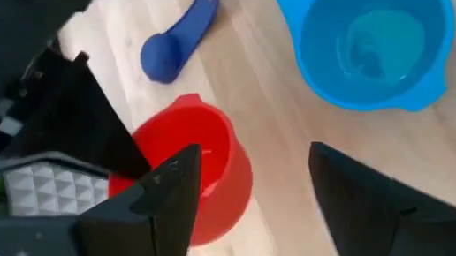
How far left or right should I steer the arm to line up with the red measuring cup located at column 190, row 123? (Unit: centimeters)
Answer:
Left: 3.6 centimeters
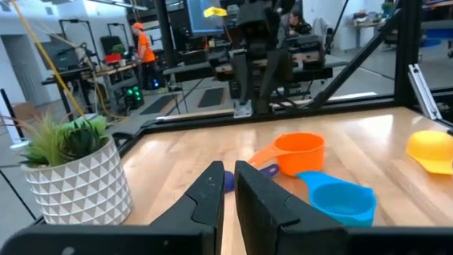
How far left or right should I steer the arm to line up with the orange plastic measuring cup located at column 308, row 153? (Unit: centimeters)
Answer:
Right: 15.5 centimeters
